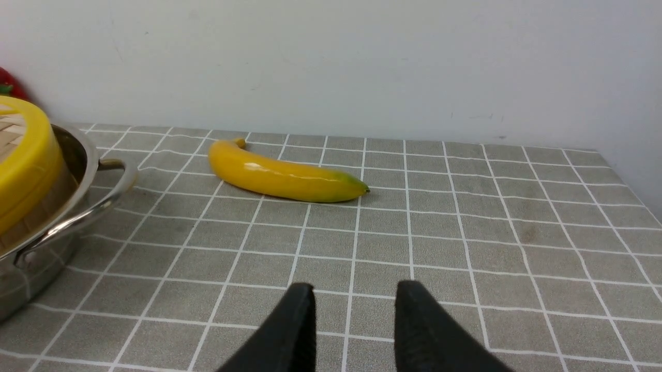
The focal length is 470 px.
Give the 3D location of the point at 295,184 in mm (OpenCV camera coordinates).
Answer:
(-43, -10, 441)

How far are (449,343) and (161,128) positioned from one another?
0.569 m

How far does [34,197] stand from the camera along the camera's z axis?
0.324m

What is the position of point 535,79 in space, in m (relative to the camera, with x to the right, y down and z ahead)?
(0.218, -0.129, 0.529)

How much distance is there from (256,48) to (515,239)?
0.345 m

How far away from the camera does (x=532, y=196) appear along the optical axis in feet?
1.542

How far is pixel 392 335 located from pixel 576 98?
14.98 inches

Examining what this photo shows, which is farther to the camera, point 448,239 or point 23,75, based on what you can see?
point 23,75

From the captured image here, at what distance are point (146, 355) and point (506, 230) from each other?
1.004 feet

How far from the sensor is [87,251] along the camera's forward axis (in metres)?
0.388

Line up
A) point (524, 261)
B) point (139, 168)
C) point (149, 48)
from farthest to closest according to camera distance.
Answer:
point (149, 48) → point (139, 168) → point (524, 261)

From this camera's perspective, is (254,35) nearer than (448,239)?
No

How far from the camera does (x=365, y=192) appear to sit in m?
0.458

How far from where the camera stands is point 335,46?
52.6cm

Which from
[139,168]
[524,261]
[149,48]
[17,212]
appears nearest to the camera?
[17,212]

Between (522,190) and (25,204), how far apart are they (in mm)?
430

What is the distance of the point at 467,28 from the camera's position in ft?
1.651

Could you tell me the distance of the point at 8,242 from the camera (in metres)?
0.303

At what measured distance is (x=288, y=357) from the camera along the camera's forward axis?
0.080m

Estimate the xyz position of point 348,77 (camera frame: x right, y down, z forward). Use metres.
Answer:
(0.009, -0.136, 0.545)

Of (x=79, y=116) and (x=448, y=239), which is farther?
(x=79, y=116)

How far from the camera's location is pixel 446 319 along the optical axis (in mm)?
95

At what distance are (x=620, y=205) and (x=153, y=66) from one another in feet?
1.730
